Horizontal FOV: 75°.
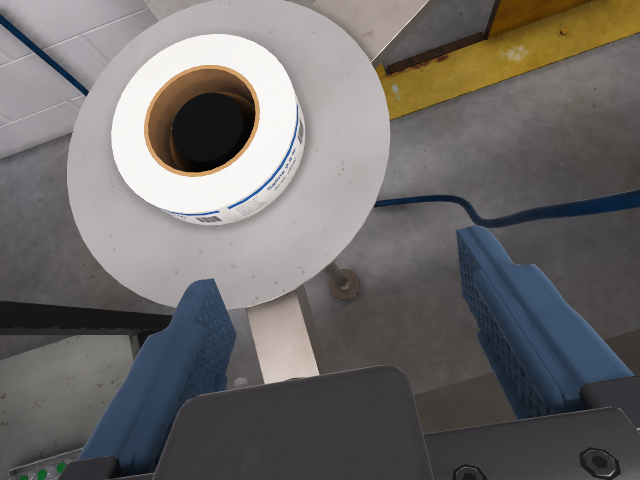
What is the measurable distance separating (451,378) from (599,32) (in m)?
1.105

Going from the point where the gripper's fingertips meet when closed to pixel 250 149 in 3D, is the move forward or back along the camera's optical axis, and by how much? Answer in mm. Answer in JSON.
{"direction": "forward", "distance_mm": 111}

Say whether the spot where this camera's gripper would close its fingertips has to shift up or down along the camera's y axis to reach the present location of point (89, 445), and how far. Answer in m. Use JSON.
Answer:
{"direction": "down", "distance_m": 0.030}

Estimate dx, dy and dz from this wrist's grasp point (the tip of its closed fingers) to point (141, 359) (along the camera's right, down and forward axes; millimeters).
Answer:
(-58, 17, -37)

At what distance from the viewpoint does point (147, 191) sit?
0.896 ft

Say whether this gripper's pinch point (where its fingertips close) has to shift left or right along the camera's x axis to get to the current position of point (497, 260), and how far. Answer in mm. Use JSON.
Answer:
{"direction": "right", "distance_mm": 45}

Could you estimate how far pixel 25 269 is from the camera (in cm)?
138.2

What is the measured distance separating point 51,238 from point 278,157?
142.6 cm

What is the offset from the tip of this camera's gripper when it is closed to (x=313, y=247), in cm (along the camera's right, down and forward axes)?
(-1.1, -1.2, 12.3)

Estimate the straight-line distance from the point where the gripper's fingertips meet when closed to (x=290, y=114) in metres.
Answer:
0.151

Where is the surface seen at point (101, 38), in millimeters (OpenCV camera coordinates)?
(-600, -553, 1146)

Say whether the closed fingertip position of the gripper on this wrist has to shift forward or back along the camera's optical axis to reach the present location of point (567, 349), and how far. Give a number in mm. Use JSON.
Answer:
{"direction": "back", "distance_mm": 69}

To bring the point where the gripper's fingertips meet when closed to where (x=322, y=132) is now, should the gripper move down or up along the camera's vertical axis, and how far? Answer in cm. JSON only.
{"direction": "up", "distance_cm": 9.4}

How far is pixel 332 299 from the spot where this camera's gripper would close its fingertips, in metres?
1.056

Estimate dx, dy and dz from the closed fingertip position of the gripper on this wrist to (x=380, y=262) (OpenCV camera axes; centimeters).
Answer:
(16.7, 4.8, 104.6)

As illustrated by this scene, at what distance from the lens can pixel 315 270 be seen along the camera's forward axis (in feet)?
0.908

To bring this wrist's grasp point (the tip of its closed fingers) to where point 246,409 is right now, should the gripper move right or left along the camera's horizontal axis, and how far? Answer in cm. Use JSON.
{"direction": "left", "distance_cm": 1.6}

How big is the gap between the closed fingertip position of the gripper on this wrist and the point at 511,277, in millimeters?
63

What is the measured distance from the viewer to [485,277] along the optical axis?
11.8 cm

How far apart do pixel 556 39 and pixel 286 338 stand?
138.7 centimetres
